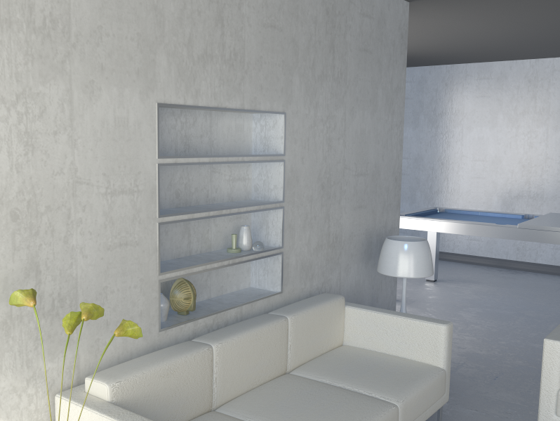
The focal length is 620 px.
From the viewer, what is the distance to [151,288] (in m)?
2.64

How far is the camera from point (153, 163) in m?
2.59

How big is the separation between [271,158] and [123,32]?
1114mm

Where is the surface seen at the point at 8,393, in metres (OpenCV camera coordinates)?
(-0.95, 0.64, 2.12)

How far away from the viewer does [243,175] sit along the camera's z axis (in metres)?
3.43

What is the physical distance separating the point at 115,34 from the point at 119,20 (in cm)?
6

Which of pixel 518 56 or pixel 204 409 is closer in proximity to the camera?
pixel 204 409

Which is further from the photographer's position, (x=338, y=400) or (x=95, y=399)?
(x=338, y=400)

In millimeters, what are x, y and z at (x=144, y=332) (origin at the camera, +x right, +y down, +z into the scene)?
(-579, 518, 2623)

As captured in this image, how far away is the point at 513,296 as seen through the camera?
634cm

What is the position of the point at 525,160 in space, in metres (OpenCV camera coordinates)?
(2.91, -0.59, 7.55)

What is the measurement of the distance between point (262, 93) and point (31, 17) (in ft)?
4.30

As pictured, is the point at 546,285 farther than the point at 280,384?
Yes

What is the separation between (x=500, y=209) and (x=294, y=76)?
515 centimetres

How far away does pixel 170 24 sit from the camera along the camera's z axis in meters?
2.62

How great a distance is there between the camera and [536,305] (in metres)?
6.02

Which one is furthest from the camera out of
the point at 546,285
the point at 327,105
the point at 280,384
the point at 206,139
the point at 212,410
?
the point at 546,285

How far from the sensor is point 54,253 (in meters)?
2.23

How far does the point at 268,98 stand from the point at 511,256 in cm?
547

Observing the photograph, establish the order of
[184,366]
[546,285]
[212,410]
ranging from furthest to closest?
[546,285] → [212,410] → [184,366]

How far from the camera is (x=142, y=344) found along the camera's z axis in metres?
2.62

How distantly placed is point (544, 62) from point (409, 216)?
2.90 metres

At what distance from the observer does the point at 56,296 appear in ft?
7.39
